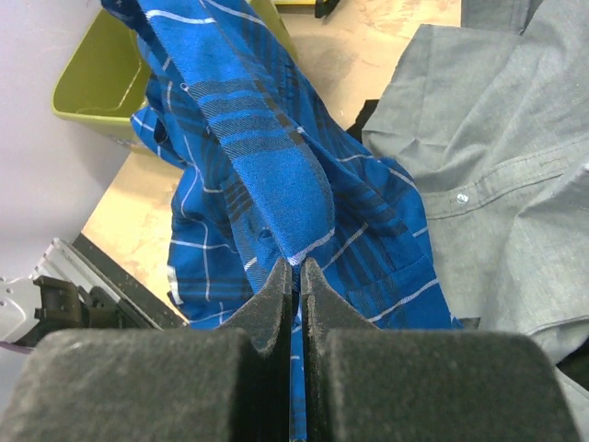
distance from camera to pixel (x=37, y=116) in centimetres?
That's 63.3cm.
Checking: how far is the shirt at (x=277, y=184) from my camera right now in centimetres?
I'd say 15.2cm.
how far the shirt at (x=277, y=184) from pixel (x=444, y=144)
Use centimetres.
Around 31.3cm.
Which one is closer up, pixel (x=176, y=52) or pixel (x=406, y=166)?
Pixel (x=176, y=52) is closer to the camera.
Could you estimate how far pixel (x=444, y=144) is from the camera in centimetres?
40.4cm, roughly.
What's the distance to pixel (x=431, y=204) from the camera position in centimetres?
About 37.9cm from the camera.
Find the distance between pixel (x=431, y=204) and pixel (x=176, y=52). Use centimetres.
Looks like 29.3cm.
